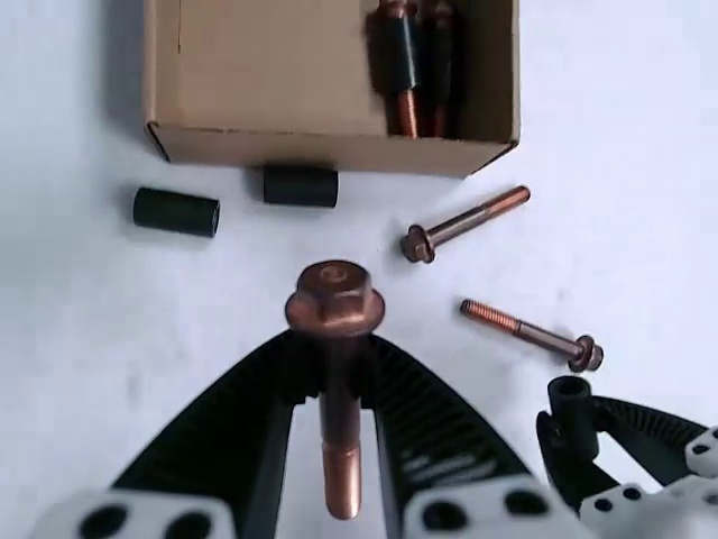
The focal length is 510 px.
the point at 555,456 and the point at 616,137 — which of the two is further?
the point at 616,137

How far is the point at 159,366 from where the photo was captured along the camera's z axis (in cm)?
23.4

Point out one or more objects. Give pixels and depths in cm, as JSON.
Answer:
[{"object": "cardboard box", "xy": [279, 143], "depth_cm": 22.8}, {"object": "copper bolt", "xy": [336, 337], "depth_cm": 11.8}]

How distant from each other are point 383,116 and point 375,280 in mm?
88

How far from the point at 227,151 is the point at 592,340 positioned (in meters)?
0.212

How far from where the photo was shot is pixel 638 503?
0.572 feet

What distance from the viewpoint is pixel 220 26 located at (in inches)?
10.23

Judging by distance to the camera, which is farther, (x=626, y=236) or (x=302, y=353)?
(x=626, y=236)

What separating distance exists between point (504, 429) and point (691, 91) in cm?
23.3

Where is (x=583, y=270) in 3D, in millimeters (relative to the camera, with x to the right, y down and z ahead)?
(125, 0, 282)

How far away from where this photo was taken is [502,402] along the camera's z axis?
10.41 inches

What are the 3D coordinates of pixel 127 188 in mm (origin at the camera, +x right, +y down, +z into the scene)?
(-110, -38, 241)

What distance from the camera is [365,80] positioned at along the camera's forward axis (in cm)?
27.1

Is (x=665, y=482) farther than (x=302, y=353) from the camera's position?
Yes

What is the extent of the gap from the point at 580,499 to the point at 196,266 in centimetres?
19.1

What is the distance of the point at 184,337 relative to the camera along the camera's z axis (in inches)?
9.36

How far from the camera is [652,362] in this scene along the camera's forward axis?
0.928 ft

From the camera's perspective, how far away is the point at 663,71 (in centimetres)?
30.5
